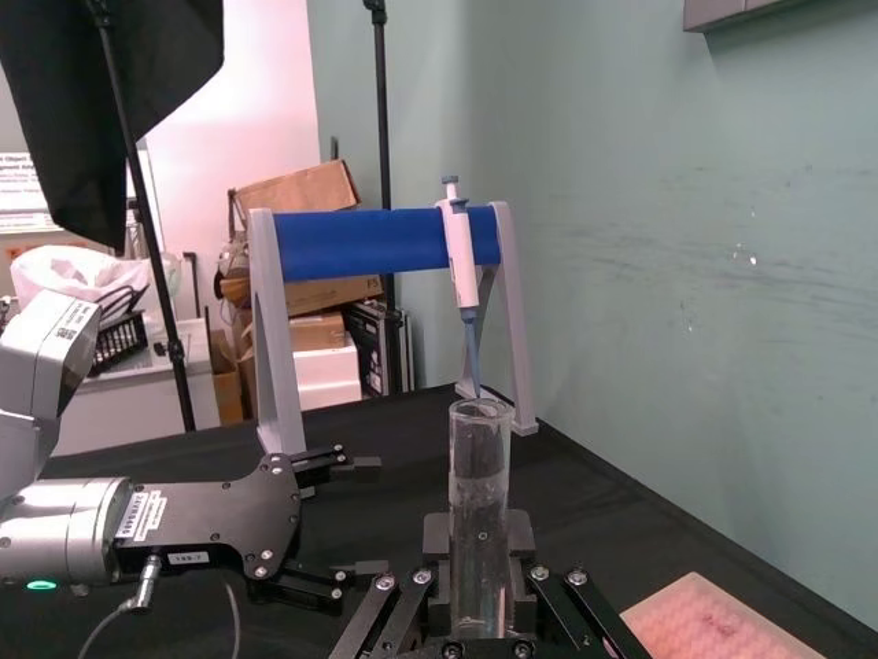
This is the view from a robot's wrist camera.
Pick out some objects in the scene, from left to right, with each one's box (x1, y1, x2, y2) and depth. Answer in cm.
- black softbox: [0, 0, 224, 250]; 88.9 cm
- white plastic bag: [10, 246, 151, 309]; 123.6 cm
- black crate: [89, 312, 148, 376]; 116.8 cm
- cardboard box: [210, 331, 244, 426]; 203.4 cm
- cardboard box: [221, 161, 383, 316]; 171.0 cm
- cardboard box: [237, 335, 359, 417]; 169.4 cm
- white box: [299, 379, 362, 411]; 169.5 cm
- white pipette: [436, 176, 480, 397]; 58.5 cm
- pink pipette tip rack: [623, 573, 824, 659]; 31.3 cm

